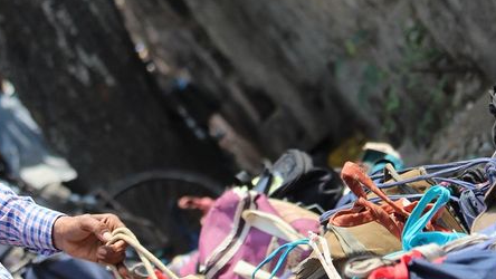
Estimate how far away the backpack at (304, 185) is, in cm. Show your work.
Edges: (266, 166), (338, 202)
True size ≈ 35.4 cm
Apparent size = √((338 − 266)² + (202 − 166)²) = 80 px
Focal length ≈ 1240 px
Depth = focal length × true size / apparent size = 1240 × 35.4 / 80 = 548.7 cm
